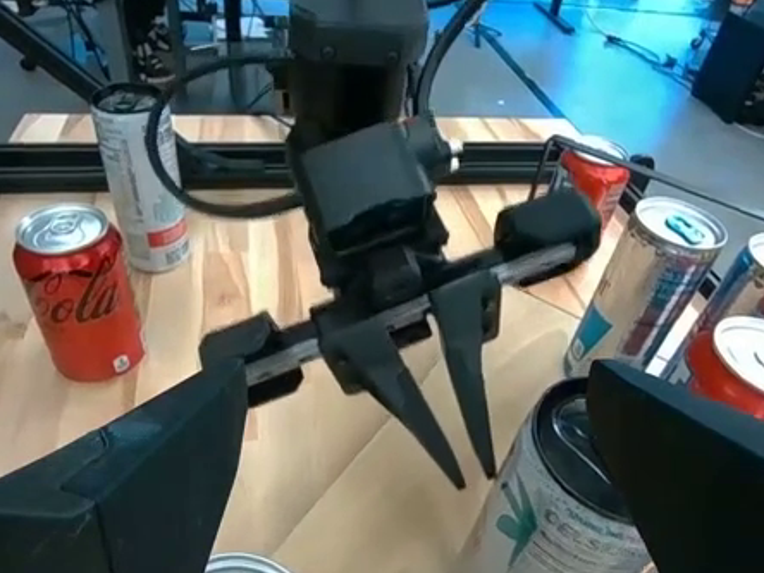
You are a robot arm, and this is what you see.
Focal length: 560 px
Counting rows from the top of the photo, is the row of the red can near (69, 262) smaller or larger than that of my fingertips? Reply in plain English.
The row number is smaller for the red can near (69, 262).
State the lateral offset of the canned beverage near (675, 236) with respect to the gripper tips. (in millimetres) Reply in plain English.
The left/right displacement of the canned beverage near (675, 236) relative to the tool tip is 156 mm right.
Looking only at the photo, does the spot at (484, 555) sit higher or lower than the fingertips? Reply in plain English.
The spot at (484, 555) is lower in the photo.
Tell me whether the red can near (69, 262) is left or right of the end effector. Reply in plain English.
The red can near (69, 262) lies to the gripper's left.
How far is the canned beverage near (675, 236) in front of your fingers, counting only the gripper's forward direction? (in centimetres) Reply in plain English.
The axial distance from the jaws to the canned beverage near (675, 236) is 20.9 cm.
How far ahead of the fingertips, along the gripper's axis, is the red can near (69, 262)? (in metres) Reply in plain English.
Only counting the approach direction, the red can near (69, 262) is forward of the fingertip plane by 0.229 m.
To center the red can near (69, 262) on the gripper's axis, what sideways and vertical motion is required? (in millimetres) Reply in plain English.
In gripper coordinates, pointing the fingers straight at the red can near (69, 262) calls for a shift of 200 mm left and 46 mm down.
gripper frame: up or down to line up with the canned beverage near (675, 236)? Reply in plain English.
For pointing at the canned beverage near (675, 236), the required vertical shift in gripper coordinates is down.
